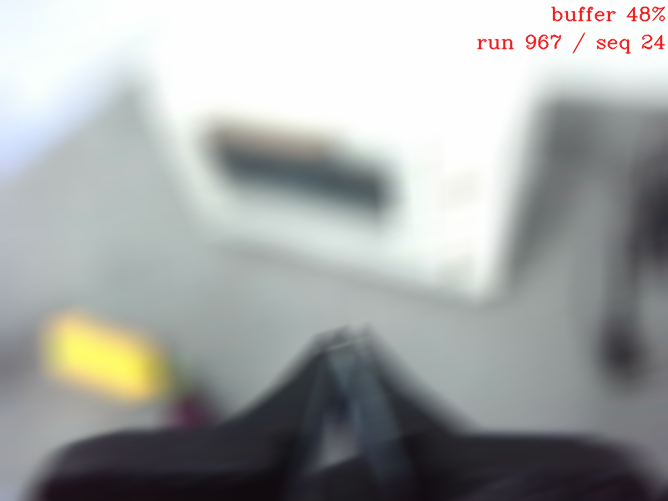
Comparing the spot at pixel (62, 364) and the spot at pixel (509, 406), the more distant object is the spot at pixel (62, 364).
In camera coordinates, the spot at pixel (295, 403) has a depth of 88 mm.
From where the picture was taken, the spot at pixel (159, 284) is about 566 mm away.
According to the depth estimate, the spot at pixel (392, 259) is 513 mm from the camera.
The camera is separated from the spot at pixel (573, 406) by 399 mm.
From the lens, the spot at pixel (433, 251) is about 472 mm away.
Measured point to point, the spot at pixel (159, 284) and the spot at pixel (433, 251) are 328 mm apart.
